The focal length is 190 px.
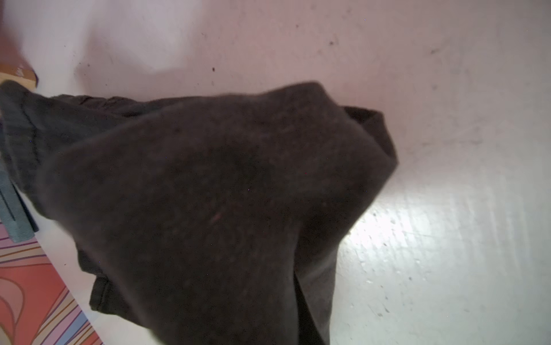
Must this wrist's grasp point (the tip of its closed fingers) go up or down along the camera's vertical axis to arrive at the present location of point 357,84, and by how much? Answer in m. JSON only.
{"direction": "up", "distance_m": 0.090}

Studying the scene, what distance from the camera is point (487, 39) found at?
7.2 centimetres

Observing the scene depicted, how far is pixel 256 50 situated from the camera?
0.353ft

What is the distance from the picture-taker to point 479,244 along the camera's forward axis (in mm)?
92

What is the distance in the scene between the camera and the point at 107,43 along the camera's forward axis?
0.154 metres

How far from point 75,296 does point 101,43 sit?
1.864 ft

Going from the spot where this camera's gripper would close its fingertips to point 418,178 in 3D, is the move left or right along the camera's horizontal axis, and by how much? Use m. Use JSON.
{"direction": "right", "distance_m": 0.072}

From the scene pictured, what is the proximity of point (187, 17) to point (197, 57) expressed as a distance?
0.069 ft

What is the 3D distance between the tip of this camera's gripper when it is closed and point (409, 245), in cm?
7.8

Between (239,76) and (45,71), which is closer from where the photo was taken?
(239,76)

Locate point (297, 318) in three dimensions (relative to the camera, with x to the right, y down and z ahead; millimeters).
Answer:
(9, 46, 66)

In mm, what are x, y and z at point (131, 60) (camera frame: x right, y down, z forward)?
(-108, -80, 149)

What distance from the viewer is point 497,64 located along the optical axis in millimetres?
73

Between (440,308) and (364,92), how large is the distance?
12.1 centimetres

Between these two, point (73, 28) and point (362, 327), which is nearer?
point (362, 327)

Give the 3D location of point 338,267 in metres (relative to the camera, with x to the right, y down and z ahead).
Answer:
(0.046, 0.059, 0.129)

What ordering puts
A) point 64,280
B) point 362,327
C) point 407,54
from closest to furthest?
1. point 407,54
2. point 362,327
3. point 64,280

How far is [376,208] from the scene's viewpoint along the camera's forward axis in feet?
0.351

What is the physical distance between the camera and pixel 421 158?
9.2 cm

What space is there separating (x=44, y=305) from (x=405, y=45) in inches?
31.20

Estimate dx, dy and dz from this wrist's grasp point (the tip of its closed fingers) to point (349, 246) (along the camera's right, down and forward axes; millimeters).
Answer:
(49, -8, 25)

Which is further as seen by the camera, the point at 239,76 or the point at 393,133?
the point at 239,76

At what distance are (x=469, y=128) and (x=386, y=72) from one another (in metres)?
0.041

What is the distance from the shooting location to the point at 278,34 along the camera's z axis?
0.330 ft

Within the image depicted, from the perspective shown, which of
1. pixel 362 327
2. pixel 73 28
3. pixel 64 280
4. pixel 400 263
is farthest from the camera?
pixel 64 280

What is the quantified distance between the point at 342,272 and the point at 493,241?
7.6 centimetres

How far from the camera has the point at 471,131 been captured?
0.267 feet
